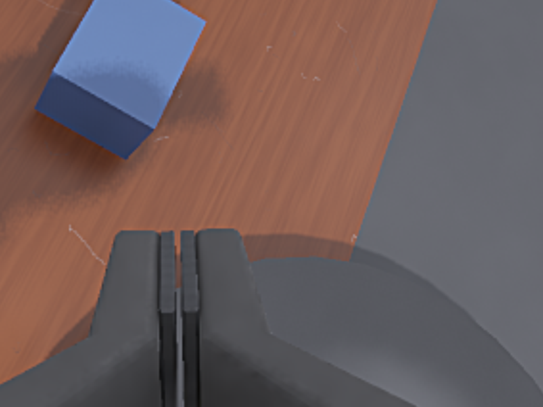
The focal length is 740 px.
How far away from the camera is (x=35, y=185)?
235 millimetres

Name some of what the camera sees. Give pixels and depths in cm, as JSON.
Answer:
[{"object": "block", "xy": [121, 66], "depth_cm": 22.9}]

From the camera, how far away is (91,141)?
0.249 metres

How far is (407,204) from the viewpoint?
0.309 metres

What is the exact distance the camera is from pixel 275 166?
283 mm

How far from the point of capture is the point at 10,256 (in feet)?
0.738

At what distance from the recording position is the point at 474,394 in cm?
28.0

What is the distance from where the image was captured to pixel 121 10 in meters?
0.235

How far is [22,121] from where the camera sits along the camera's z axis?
0.239 metres
